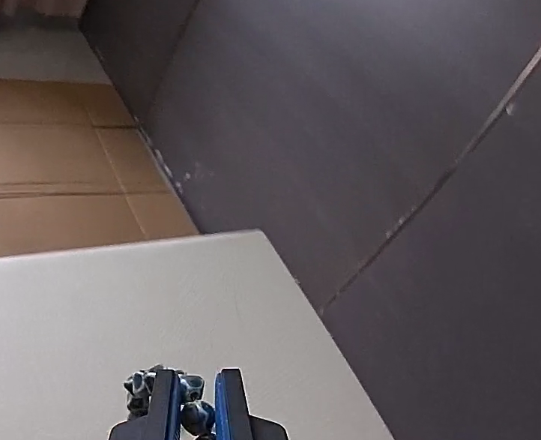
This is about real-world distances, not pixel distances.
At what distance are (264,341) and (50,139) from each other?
0.93 m

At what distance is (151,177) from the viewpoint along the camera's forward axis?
1.12 m

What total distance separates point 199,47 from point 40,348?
36.67 inches

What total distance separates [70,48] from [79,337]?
1.45 meters

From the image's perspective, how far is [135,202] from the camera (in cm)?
102.4

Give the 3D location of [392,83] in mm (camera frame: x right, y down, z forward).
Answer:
(196, -215, 693)

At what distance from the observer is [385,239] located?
0.72 metres

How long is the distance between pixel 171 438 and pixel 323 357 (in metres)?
0.27

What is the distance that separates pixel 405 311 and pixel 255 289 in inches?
16.20

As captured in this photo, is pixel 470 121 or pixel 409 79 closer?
pixel 470 121

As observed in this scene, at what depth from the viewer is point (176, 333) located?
0.29 m

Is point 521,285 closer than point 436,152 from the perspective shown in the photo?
Yes

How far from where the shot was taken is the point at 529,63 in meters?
0.53

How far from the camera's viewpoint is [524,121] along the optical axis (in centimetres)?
54.9

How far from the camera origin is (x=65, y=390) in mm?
224

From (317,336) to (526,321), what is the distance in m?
0.38

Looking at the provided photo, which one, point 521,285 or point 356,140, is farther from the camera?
point 356,140

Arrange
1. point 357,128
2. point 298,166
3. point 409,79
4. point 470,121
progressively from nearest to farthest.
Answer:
1. point 470,121
2. point 409,79
3. point 357,128
4. point 298,166

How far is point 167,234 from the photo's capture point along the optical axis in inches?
39.45

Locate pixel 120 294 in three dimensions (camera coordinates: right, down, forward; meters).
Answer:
(-0.099, 0.049, 0.291)

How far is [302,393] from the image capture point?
0.31m

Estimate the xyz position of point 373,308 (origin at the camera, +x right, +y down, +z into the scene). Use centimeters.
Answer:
(17.1, 14.1, 73.6)

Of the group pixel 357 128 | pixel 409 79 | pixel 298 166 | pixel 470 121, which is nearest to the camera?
pixel 470 121
